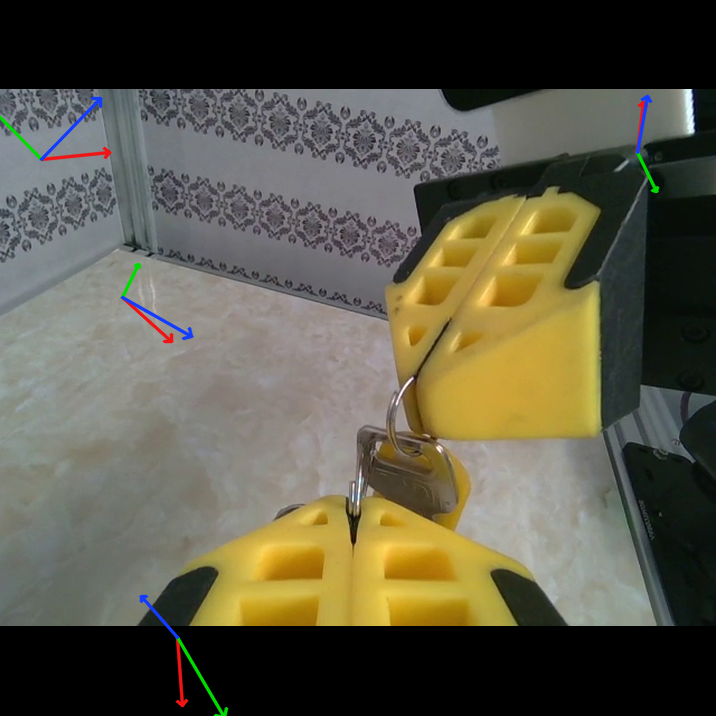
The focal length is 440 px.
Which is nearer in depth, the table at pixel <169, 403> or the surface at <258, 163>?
The table at pixel <169, 403>.
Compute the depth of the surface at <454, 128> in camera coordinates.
Approximately 54.2 centimeters.
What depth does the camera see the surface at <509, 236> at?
The surface at <509, 236> sits about 10.3 centimeters away.
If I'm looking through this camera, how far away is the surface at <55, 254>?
Roughly 60.3 centimeters.
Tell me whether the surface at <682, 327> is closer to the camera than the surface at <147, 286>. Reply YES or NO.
YES.
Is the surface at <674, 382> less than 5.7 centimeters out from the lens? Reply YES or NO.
NO.
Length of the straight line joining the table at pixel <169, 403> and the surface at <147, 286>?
That's roughly 23.7 centimeters.
